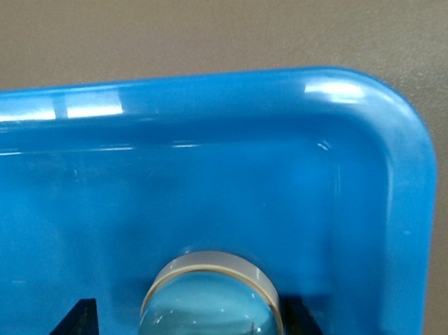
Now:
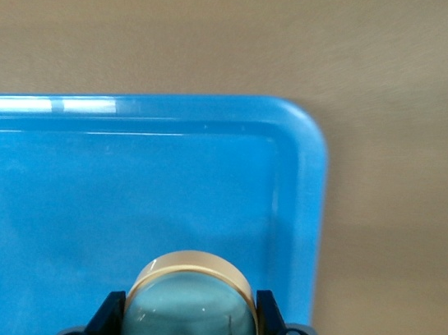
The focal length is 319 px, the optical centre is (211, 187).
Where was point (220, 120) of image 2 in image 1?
[243, 115]
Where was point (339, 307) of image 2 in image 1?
out of view
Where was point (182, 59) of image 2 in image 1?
[176, 32]
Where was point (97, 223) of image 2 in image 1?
[68, 283]
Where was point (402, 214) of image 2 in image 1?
out of view
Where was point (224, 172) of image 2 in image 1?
[249, 199]
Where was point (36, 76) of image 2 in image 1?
out of view
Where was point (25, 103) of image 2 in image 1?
out of view
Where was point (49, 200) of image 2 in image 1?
[1, 252]
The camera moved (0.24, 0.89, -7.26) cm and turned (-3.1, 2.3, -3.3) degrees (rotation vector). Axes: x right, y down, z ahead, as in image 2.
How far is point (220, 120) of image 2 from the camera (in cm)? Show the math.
In image 1: (243, 115)
Lens distortion: small
Without the rotation = (243, 115) rotated by (3.1, -2.3, 3.3) degrees = (235, 99)
Shift in y = 99 - 120 = -21 px
Pixels from centre = 99 - 187 = -88 px
Depth = (focal length * move down - pixels from centre * move ahead) / shift = (319 * 0.89 - (-88) * (-7.26)) / (-21) = (283.91 - 638.88) / (-21) = -354.97 / (-21) = 16.9 cm
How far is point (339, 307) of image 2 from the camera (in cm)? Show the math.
In image 1: out of view, so can't triangulate
Estimated depth: about 22.7 cm
